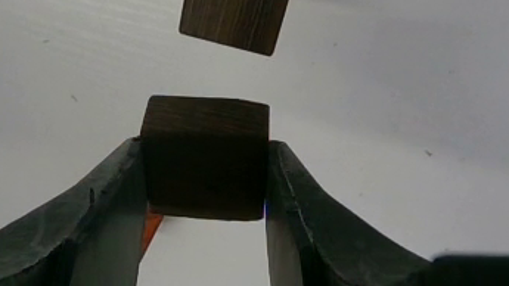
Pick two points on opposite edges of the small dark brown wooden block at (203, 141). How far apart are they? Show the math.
Actual span ≈ 3.0 cm
Opposite edges: (200, 217), (206, 99)
Apparent span = √((206 − 200)² + (217 − 99)²) = 118 px
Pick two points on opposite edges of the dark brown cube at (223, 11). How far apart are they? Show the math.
Actual span ≈ 2.9 cm
Opposite edges: (183, 4), (281, 22)
Apparent span = √((281 − 183)² + (22 − 4)²) = 100 px
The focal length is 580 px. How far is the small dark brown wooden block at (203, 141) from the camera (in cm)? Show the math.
Depth = focal length × actual span ÷ apparent span = 580 × 3.0 ÷ 118 = 14.7 cm
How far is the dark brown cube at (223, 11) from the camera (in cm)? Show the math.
Depth = focal length × actual span ÷ apparent span = 580 × 2.9 ÷ 100 = 16.8 cm
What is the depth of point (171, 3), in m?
0.256
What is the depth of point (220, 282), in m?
0.356
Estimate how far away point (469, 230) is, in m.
0.302
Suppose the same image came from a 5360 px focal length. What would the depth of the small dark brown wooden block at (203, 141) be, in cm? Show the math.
Depth = focal length × actual span ÷ apparent span = 5360 × 3.0 ÷ 118 = 136.3 cm
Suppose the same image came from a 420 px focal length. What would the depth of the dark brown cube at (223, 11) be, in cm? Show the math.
Depth = focal length × actual span ÷ apparent span = 420 × 2.9 ÷ 100 = 12.2 cm
